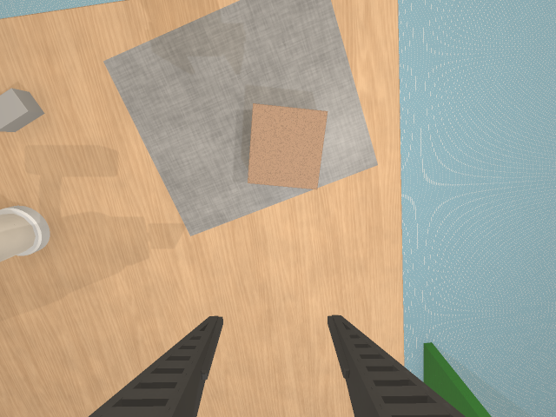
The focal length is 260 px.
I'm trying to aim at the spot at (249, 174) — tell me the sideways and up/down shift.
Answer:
Move 1.5 in to the left and 1.4 in up to align with the spot at (249, 174).
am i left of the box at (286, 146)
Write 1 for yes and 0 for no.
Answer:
1
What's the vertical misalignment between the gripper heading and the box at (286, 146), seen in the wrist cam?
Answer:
Roughly 3.0 in up.
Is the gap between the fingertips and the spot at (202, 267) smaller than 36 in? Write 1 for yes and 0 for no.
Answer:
1
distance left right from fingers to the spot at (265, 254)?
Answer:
For the spot at (265, 254): 0.7 in to the left.
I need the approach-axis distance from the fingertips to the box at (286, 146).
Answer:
About 10.9 in, forward only.
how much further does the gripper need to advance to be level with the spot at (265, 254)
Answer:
13.9 in or so.
